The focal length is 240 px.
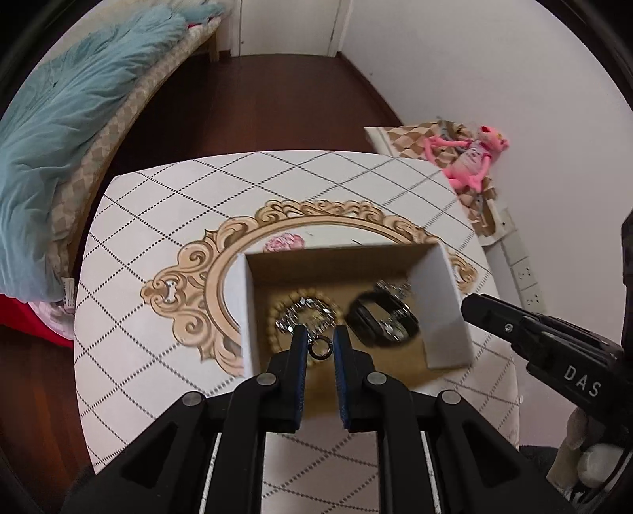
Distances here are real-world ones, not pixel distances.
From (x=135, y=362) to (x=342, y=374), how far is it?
222 mm

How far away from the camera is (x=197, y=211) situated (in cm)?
25.7

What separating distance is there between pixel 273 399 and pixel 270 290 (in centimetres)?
16.0

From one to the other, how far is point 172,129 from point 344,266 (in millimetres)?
1241

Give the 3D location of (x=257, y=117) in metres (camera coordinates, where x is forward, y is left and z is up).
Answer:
(1.019, 0.305, 0.756)

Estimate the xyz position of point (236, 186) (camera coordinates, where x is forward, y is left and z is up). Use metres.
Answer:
(0.280, 0.102, 0.103)

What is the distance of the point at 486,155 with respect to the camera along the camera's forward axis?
0.564 metres

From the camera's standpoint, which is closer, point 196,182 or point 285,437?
point 285,437

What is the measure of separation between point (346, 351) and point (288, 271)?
0.122 m

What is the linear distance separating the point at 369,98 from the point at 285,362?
1705mm

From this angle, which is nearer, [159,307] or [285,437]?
[285,437]

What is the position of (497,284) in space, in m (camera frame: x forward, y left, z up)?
(0.669, -0.617, -0.056)

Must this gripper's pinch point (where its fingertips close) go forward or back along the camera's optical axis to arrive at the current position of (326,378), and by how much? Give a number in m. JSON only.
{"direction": "forward", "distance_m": 0.079}

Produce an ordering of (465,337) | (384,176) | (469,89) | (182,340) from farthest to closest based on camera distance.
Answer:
(469,89)
(384,176)
(182,340)
(465,337)

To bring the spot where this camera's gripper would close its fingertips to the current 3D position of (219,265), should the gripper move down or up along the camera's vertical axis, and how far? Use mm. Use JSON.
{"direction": "up", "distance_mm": 38}

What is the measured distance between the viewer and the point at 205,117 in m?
0.974

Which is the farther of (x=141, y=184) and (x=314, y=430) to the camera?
(x=141, y=184)

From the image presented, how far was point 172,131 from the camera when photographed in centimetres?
90.2

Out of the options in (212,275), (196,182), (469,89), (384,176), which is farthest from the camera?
(469,89)

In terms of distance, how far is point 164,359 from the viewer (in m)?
0.189

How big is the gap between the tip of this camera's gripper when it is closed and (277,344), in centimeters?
9.5

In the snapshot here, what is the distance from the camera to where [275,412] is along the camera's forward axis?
69 mm

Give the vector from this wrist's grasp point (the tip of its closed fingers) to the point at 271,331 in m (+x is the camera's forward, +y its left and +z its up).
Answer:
(0.084, 0.043, -0.022)

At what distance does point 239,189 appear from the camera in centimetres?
27.9

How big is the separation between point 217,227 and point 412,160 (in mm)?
323

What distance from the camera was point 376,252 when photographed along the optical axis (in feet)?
0.672

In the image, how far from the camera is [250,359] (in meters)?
0.143
